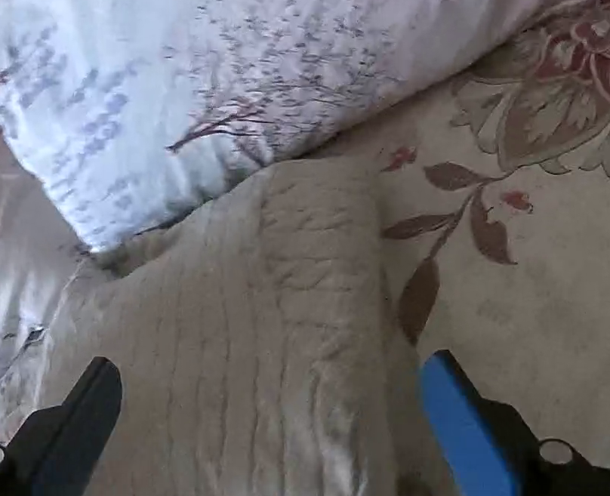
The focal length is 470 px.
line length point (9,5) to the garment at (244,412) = 28.3 cm.
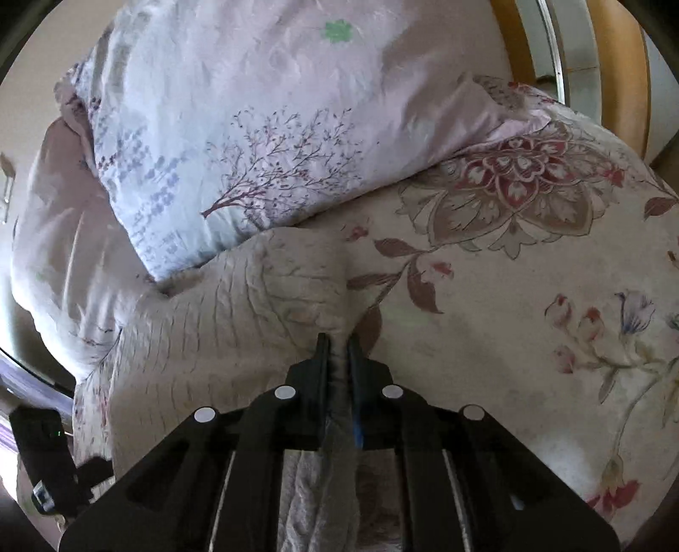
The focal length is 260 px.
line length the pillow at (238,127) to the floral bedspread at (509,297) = 20.0 cm.
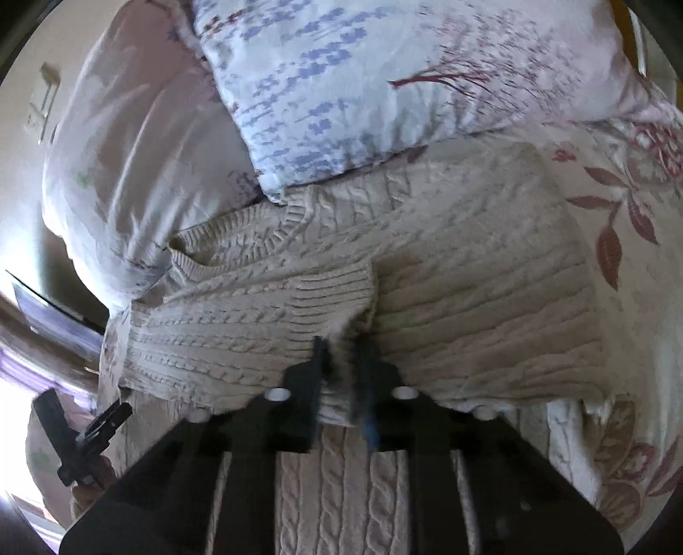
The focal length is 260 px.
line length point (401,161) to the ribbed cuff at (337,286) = 10.8 cm.
